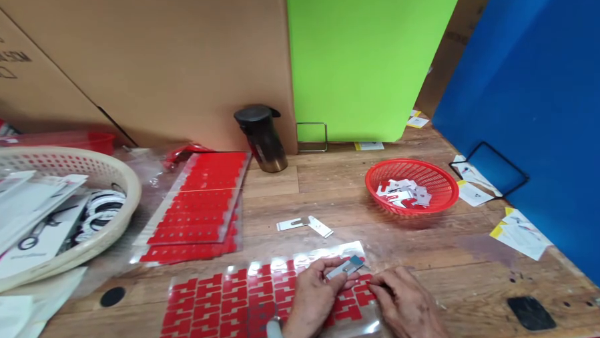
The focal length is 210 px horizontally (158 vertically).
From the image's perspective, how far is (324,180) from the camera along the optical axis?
49.4 centimetres

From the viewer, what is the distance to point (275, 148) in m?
0.492

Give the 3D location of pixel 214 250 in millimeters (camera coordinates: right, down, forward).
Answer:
(-151, 195, 377)

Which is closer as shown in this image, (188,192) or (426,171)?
(426,171)

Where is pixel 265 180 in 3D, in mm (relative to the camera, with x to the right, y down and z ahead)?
(-80, 40, 515)

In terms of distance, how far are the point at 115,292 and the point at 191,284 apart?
0.124 m

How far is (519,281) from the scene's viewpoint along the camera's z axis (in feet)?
0.897

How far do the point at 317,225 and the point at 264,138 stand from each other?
0.856ft

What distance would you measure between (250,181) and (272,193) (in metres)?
0.074

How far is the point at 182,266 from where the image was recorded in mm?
367

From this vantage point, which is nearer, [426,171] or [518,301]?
[518,301]

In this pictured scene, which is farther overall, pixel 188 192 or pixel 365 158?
pixel 365 158

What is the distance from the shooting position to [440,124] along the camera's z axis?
0.577m

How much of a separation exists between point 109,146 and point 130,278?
0.410 meters

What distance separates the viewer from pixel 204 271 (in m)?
0.355

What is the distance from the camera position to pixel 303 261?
0.340 metres

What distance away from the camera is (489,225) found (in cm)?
35.5

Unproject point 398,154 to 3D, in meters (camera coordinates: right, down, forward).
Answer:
(0.270, -0.050, 0.545)

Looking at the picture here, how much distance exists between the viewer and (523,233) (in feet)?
1.102

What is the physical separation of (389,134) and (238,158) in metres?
0.404

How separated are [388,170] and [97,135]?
2.186ft
